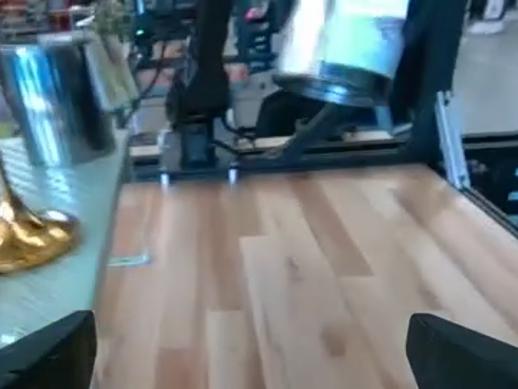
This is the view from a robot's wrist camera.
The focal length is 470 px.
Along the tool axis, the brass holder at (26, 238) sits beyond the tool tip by 14.2 centimetres.
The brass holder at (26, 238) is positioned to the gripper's left.
